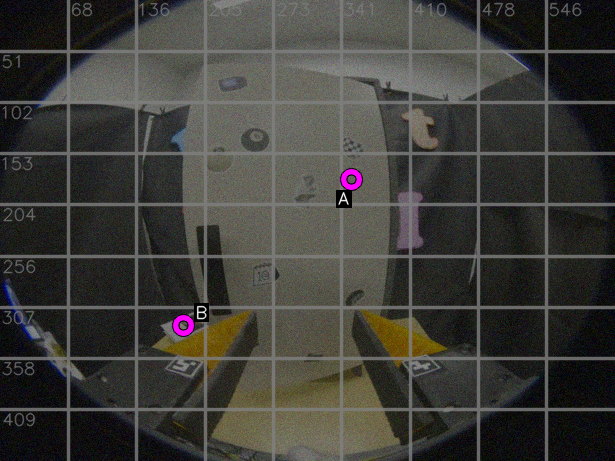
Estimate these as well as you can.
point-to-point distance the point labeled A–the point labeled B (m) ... 0.833
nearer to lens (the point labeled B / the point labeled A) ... point labeled A
